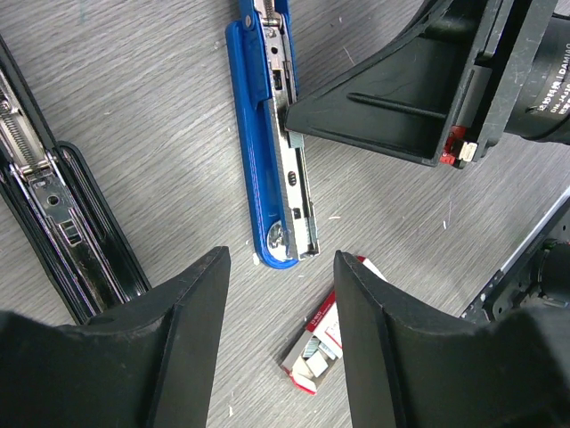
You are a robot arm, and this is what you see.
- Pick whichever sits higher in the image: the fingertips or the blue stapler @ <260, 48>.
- the blue stapler @ <260, 48>
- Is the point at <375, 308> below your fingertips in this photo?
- yes
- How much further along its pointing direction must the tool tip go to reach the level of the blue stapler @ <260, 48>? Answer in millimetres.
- 105 millimetres
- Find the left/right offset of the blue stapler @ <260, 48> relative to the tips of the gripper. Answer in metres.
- 0.011 metres to the left
